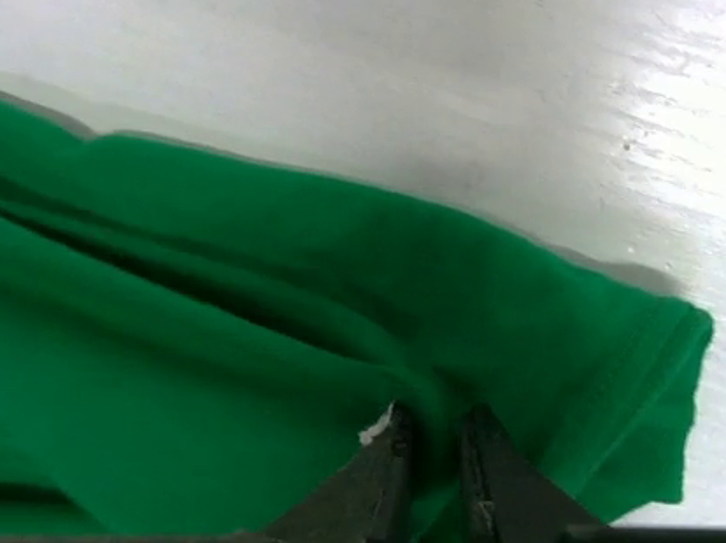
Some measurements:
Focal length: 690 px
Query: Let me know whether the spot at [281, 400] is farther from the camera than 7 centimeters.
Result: yep
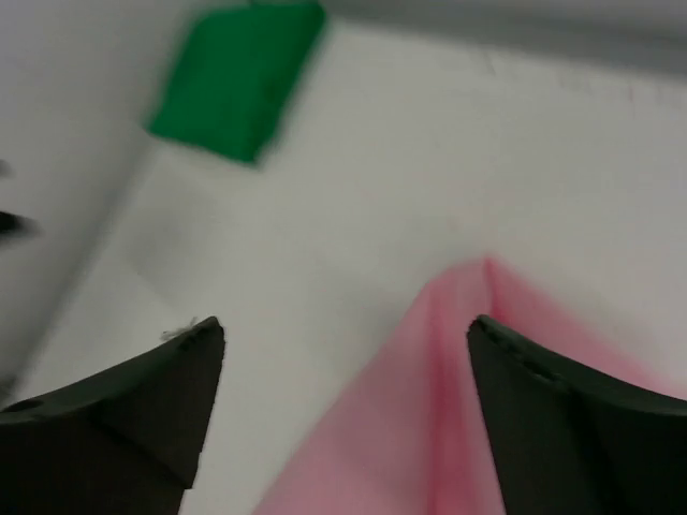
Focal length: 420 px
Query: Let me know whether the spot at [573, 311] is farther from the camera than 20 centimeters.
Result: yep
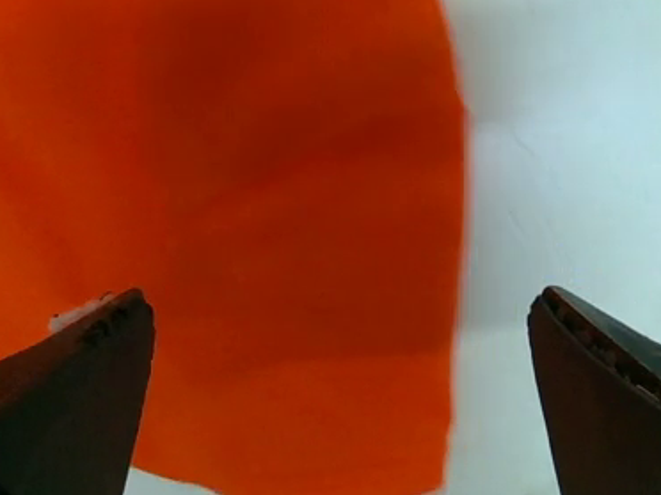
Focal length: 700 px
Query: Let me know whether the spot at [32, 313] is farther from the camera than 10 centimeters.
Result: yep
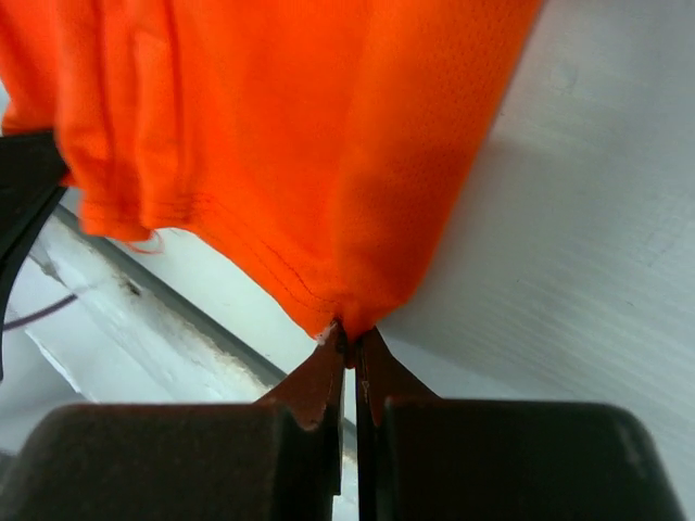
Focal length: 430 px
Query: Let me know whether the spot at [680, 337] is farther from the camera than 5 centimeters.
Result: yep
